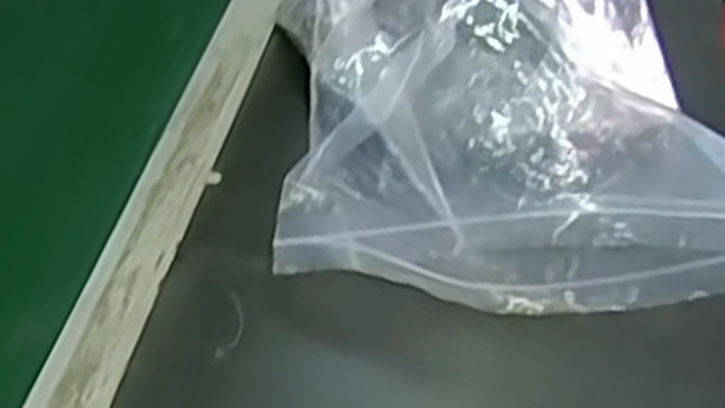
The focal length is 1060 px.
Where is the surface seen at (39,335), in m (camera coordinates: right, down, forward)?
(-0.168, 0.068, 0.560)

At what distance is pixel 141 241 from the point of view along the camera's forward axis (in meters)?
0.564

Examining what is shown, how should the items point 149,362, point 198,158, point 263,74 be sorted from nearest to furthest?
point 149,362
point 198,158
point 263,74

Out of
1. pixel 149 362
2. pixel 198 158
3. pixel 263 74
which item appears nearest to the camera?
pixel 149 362

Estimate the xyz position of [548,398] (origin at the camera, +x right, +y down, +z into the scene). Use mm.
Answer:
(89, 93, 510)

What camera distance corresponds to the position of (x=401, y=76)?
0.547 m

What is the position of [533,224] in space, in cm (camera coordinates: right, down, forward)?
(7.9, 1.0, 49.4)

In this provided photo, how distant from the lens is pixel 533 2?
547 mm

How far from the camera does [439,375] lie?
1.689ft

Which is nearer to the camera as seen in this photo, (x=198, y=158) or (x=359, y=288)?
(x=359, y=288)

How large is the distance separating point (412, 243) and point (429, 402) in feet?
0.253

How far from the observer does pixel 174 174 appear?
1.979ft

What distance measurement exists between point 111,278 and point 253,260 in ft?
0.239

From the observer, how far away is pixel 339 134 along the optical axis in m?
0.535

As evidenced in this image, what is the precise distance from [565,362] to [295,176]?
162 mm

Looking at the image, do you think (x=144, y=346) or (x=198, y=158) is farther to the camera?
(x=198, y=158)

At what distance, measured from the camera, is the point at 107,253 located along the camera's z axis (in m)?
0.560

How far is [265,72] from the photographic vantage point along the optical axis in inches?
26.80

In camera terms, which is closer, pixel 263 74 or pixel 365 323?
pixel 365 323

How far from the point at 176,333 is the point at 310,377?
0.071 meters

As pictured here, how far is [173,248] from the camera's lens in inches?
22.22

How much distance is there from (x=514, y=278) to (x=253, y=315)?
133 millimetres

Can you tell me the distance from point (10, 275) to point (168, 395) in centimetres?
14.3
